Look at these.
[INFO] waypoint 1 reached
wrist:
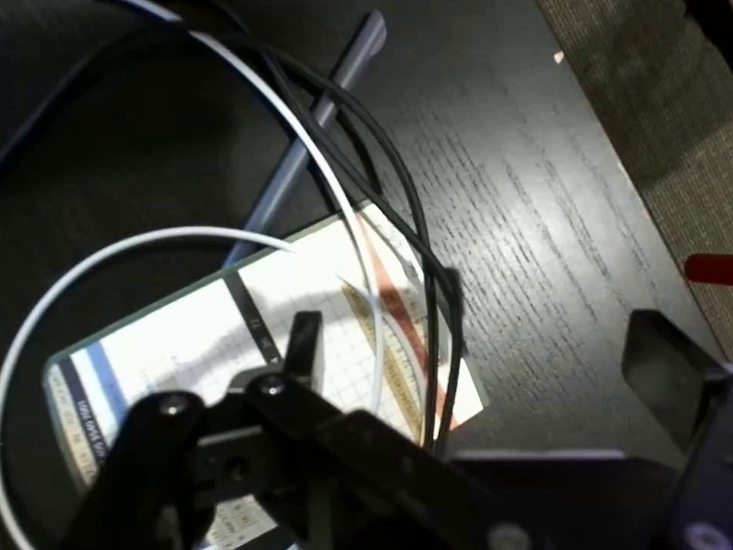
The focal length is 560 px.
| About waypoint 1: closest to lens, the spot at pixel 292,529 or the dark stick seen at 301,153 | the spot at pixel 292,529 |
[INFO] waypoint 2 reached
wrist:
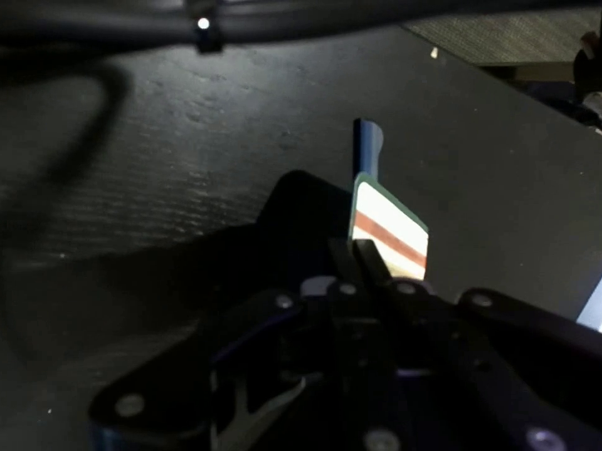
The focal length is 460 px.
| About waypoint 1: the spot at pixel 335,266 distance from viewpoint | 8.8in |
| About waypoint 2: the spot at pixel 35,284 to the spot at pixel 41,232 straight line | 0.8in |
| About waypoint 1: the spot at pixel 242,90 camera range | 8.5in |
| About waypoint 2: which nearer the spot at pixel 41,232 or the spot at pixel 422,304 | the spot at pixel 422,304 |
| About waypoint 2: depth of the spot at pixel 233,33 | 6.6in |
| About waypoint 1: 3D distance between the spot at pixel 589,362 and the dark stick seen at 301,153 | 6.0in |
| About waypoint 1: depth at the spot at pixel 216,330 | 8.6in |
